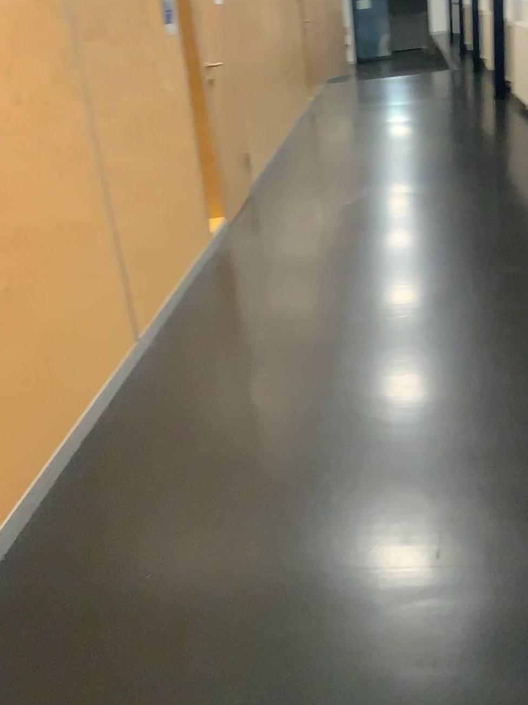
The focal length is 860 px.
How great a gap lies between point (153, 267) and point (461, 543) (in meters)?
2.42

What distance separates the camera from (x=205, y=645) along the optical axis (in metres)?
2.07

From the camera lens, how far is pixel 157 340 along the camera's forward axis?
4.02 metres

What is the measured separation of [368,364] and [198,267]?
1.82 m

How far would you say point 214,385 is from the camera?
11.4 feet

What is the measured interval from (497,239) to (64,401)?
8.94 ft

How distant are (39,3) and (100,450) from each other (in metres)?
1.58

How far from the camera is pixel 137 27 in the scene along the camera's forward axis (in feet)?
13.6

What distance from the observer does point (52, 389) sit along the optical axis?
9.76 feet

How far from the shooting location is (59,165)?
10.3 ft

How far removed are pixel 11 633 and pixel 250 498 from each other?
2.55ft

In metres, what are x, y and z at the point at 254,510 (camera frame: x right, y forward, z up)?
(-0.03, 2.57, -0.47)

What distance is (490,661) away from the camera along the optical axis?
74.3 inches

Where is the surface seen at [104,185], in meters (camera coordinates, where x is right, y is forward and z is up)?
(-0.66, 3.61, 0.69)

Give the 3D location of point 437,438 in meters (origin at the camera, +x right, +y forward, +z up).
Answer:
(0.57, 2.83, -0.28)

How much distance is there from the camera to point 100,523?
263cm

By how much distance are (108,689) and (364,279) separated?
2821 millimetres

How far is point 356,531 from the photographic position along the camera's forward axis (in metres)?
2.41
